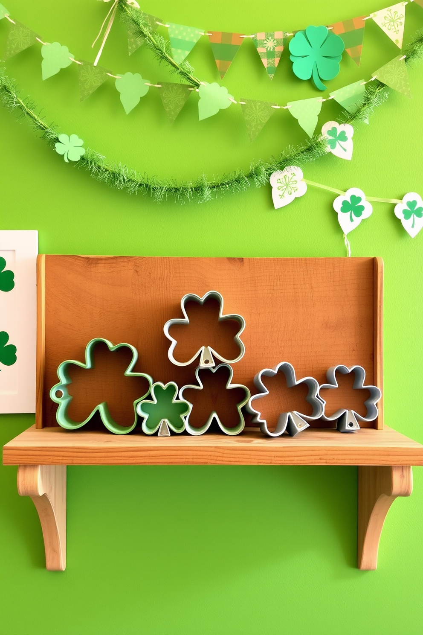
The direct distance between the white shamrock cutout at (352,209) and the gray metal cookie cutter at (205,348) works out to 11 inches.
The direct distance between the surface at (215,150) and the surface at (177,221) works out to 4 inches.
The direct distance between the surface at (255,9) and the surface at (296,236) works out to 11 inches.
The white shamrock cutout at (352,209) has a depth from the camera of 34 inches.
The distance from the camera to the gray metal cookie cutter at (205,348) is 29 inches.
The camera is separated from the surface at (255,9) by 33 inches.
